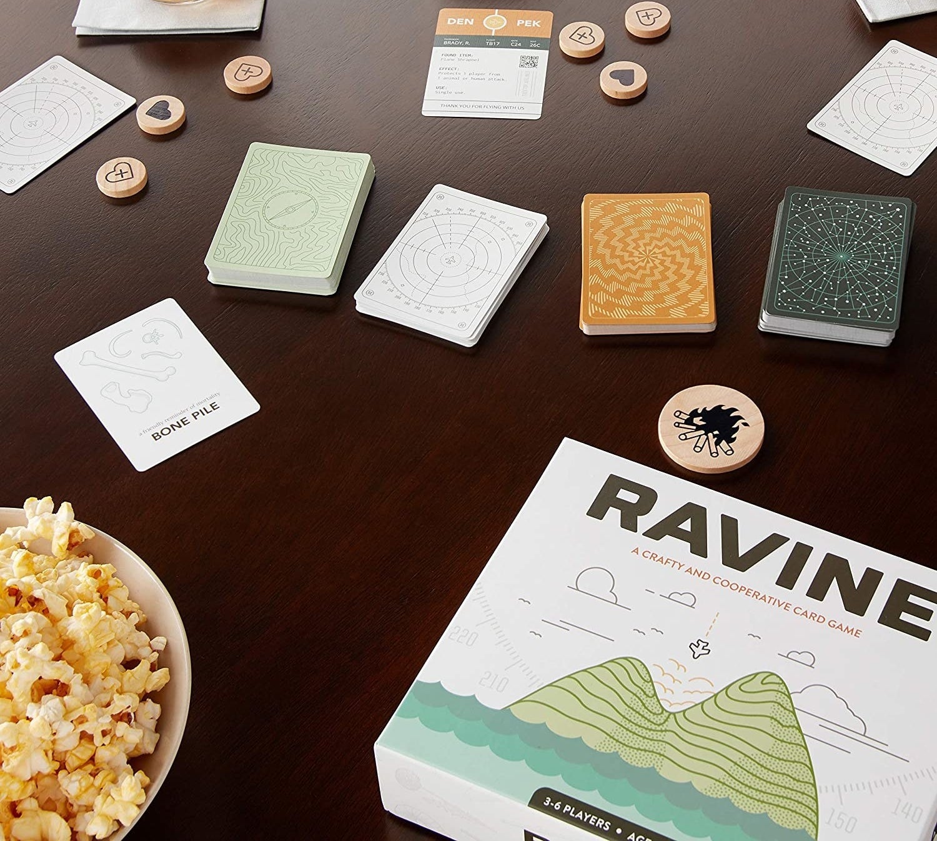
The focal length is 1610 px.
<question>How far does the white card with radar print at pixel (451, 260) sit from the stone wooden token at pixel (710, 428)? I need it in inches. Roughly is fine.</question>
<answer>About 6 inches</answer>
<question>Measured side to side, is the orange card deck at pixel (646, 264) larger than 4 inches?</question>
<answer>No</answer>
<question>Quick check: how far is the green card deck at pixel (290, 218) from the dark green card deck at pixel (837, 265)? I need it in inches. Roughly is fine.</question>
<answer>About 11 inches</answer>
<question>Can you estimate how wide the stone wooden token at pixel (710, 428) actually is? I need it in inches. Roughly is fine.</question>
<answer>About 2 inches</answer>
